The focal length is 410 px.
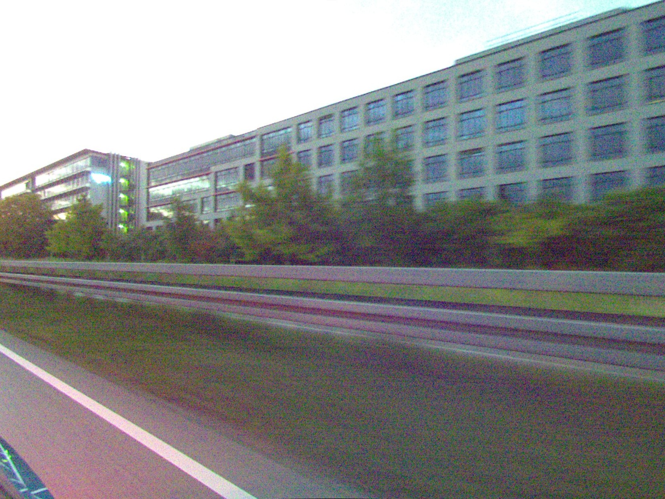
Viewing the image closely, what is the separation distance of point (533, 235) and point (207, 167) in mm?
51327

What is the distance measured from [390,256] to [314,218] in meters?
6.76

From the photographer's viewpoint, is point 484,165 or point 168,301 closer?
point 168,301

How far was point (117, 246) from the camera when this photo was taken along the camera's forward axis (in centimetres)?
5584

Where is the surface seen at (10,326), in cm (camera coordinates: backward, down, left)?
(-915, 164, 707)

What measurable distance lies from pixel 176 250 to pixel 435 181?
89.3 feet

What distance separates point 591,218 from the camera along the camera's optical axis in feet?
78.3

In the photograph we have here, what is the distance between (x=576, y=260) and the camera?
23.3 m

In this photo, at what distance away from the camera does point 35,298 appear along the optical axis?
498 inches

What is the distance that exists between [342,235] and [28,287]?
931 inches

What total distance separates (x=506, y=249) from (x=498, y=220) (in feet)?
6.21

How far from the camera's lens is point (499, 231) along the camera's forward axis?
24.8 m

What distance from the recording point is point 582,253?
2300 cm

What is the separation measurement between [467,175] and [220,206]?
36837 mm

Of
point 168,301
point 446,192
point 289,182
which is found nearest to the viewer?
point 168,301

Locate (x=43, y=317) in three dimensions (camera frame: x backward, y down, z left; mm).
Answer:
(-10137, 1594, 7038)

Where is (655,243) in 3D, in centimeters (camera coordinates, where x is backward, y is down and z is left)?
(-2141, -28, -1675)

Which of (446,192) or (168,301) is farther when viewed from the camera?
(446,192)

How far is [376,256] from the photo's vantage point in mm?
31371

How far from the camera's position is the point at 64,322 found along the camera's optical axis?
8985mm

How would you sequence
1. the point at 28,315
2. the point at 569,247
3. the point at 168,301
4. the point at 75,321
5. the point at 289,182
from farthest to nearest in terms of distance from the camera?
the point at 289,182 > the point at 569,247 > the point at 28,315 > the point at 75,321 > the point at 168,301

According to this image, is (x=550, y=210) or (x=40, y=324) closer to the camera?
(x=40, y=324)

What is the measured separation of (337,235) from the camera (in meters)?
33.7
